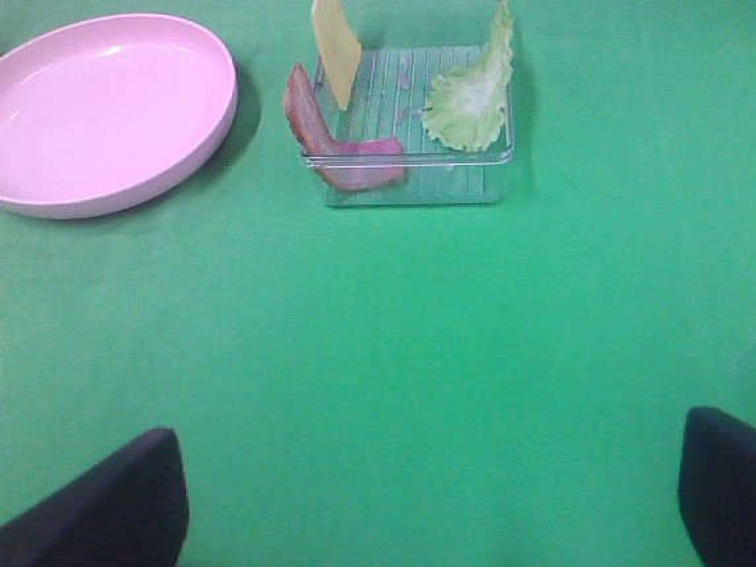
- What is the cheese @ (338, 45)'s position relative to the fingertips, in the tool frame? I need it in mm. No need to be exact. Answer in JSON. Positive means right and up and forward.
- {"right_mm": -53, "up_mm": 68, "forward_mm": 423}
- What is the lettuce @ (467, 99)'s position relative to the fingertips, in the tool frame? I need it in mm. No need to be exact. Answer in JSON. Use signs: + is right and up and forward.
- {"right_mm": 42, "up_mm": 31, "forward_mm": 408}
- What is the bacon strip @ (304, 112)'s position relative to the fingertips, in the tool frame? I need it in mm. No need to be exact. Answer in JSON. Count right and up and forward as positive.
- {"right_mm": -65, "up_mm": 31, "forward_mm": 313}
